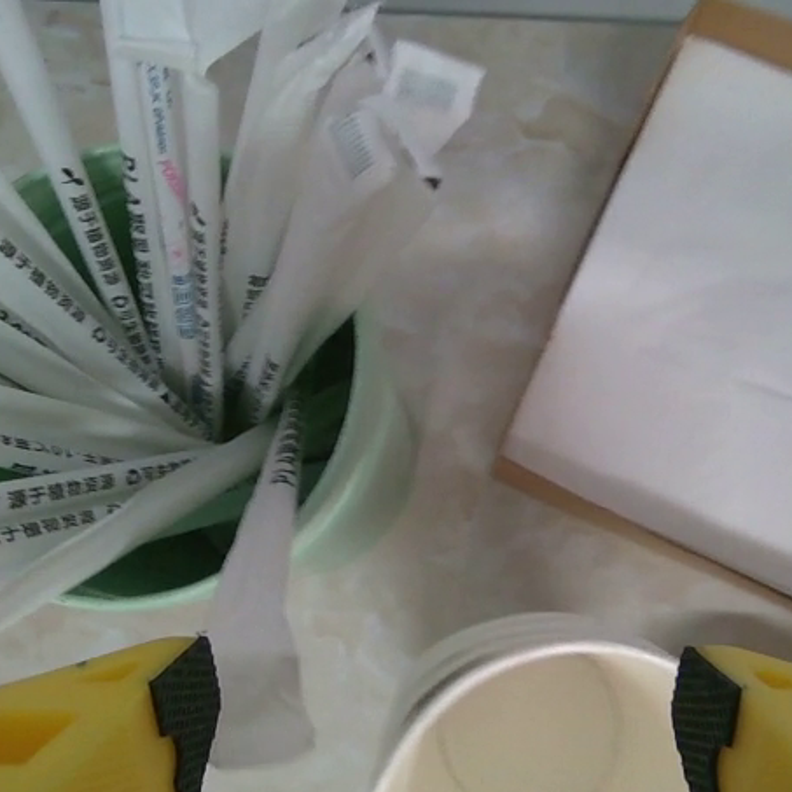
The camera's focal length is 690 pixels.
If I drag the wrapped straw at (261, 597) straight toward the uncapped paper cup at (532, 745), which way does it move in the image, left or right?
right
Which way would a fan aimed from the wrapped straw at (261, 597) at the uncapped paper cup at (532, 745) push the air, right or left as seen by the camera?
right
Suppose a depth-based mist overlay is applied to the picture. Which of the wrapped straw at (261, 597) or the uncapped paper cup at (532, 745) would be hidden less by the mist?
the wrapped straw
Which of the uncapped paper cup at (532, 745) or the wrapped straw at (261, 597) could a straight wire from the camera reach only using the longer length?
the uncapped paper cup
